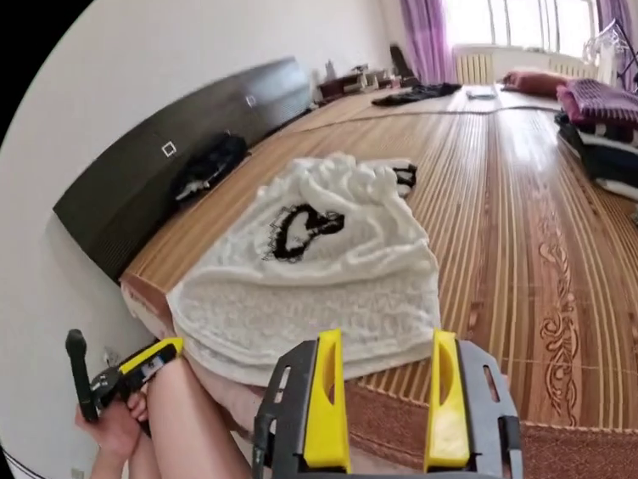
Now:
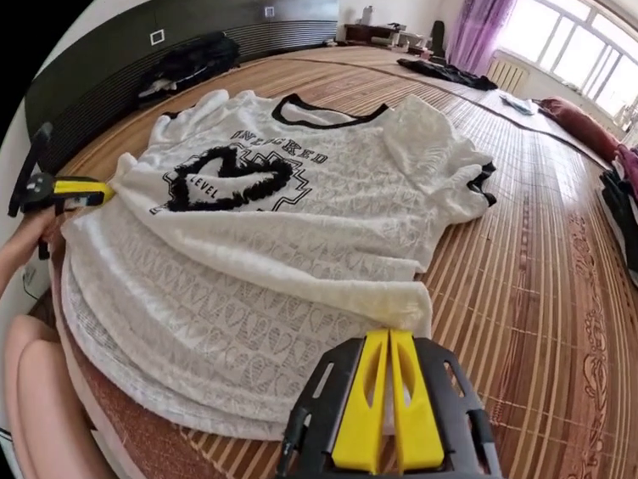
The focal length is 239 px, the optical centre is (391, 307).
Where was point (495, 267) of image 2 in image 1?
[466, 220]
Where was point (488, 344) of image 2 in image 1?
[467, 260]
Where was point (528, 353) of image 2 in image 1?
[496, 258]
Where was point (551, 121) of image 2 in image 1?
[515, 94]
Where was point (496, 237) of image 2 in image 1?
[466, 203]
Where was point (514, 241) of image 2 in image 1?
[479, 201]
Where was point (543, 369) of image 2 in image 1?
[510, 263]
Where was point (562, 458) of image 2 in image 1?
[542, 310]
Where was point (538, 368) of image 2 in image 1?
[506, 263]
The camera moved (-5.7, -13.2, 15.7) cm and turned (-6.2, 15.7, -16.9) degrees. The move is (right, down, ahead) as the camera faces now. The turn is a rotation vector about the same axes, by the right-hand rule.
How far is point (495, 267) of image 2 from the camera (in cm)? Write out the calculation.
In image 1: (466, 220)
Lens distortion: too large to triangulate
Depth by eye ≈ 28.8 cm
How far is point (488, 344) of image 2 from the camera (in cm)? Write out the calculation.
In image 1: (467, 260)
Lens distortion: small
Without the rotation = (467, 260) rotated by (6.2, -15.7, 16.9) degrees = (414, 250)
Disparity in y = 250 - 344 = -94 px
Pixels from centre = 250 - 307 = -57 px
Depth = (focal length * move down - pixels from centre * move ahead) / disparity = (239 * (-13.2) - (-57) * 15.7) / (-94) = (-3154.8 - (-894.9)) / (-94) = -2259.9 / (-94) = 24.0 cm
